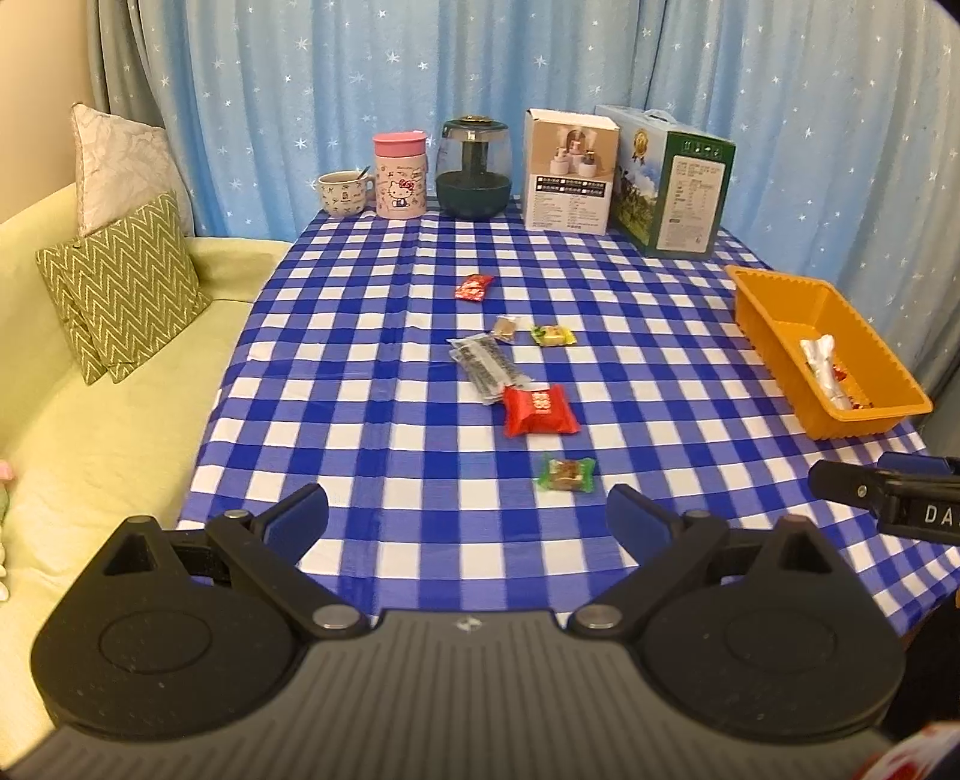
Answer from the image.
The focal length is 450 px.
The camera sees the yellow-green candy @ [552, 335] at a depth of 45 cm.
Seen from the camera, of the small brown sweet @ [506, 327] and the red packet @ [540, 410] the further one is the small brown sweet.
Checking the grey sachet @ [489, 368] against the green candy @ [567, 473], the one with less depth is the green candy.
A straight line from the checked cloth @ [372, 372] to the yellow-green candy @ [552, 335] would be 18 cm long.
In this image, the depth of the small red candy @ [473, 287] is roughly 50 cm.
